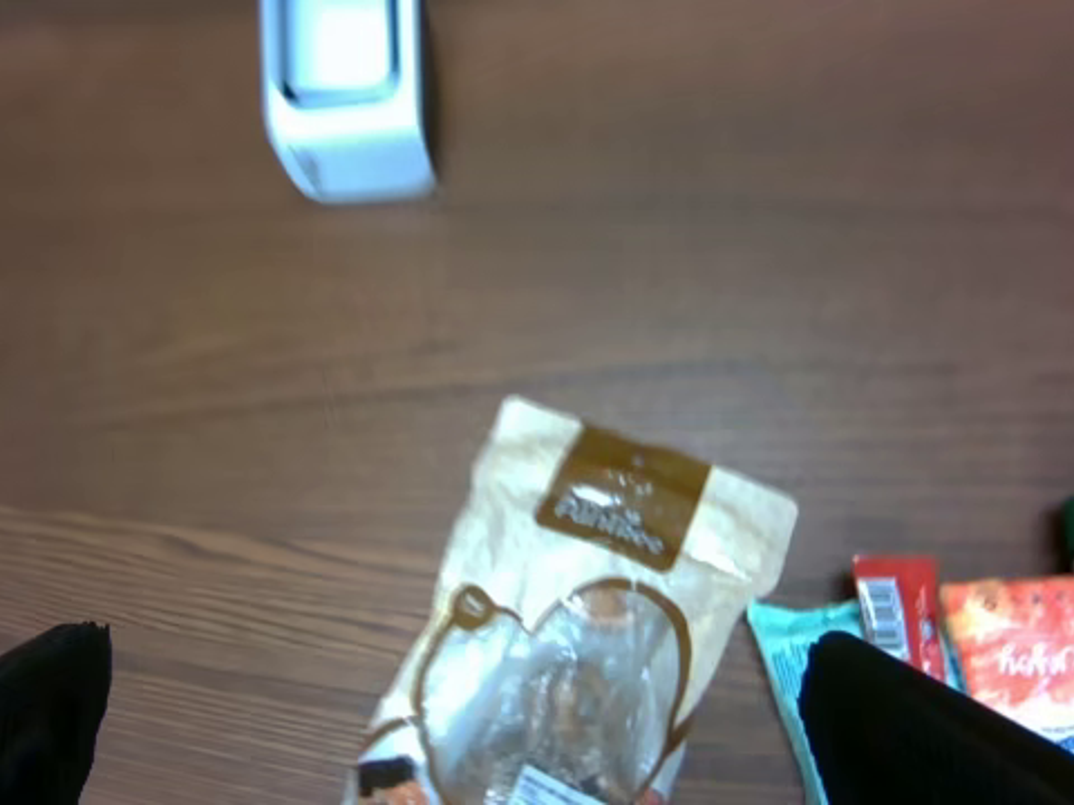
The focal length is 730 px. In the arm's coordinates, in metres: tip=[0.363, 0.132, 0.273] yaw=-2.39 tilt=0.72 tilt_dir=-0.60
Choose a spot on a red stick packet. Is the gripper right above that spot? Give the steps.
Red stick packet: at (896, 580)
Going straight down, the gripper lands at: (564, 620)
Gap right in the image ≈ 0.142 m
Gap up in the image ≈ 0.018 m
Image right, in the arm's axes = (cos(yaw), sin(yaw)) = (cos(-2.39), sin(-2.39)) = (-0.731, -0.683)
Image up, in the arm's axes = (-sin(yaw), cos(yaw)) = (0.683, -0.731)
Move = gap right × image right + gap up × image up = 0.142 × (-0.731, -0.683) + 0.018 × (0.683, -0.731) = (-0.092, -0.110) m
New position = tip + move = (0.363, 0.132) + (-0.092, -0.110) = (0.271, 0.022) m
Distance to move = √((-0.092)² + (-0.110)²) = 0.143 m
Lined up (within 0.02 m)? 0.143 ≥ 0.02, so no
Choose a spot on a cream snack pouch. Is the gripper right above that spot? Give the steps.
Cream snack pouch: at (616, 548)
Going straight down, the gripper lands at: (564, 620)
Gap right in the image ≈ 0.025 m
Gap up in the image ≈ 0.033 m
Image right, in the arm's axes = (cos(yaw), sin(yaw)) = (cos(-2.39), sin(-2.39)) = (-0.731, -0.683)
Image up, in the arm's axes = (-sin(yaw), cos(yaw)) = (0.683, -0.731)
Move = gap right × image right + gap up × image up = 0.025 × (-0.731, -0.683) + 0.033 × (0.683, -0.731) = (0.004, -0.041) m
New position = tip + move = (0.363, 0.132) + (0.004, -0.041) = (0.367, 0.091) m
Distance to move = √(0.004² + (-0.041)²) = 0.041 m
Lined up (within 0.02 m)? 0.041 ≥ 0.02, so no
